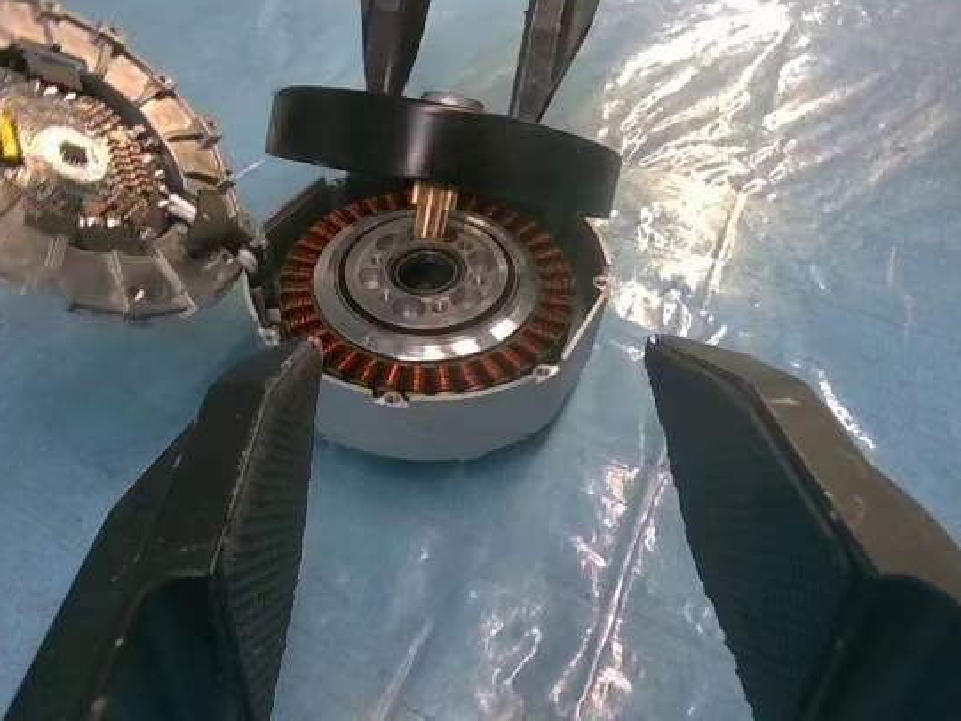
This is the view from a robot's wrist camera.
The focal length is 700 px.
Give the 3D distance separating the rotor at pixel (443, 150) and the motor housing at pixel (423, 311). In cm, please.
4.6
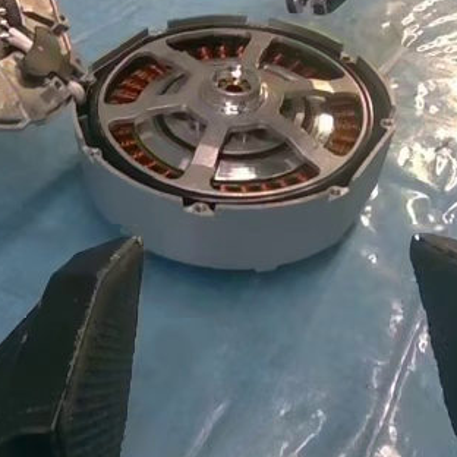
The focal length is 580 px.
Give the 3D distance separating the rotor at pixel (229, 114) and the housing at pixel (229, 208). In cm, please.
3.5
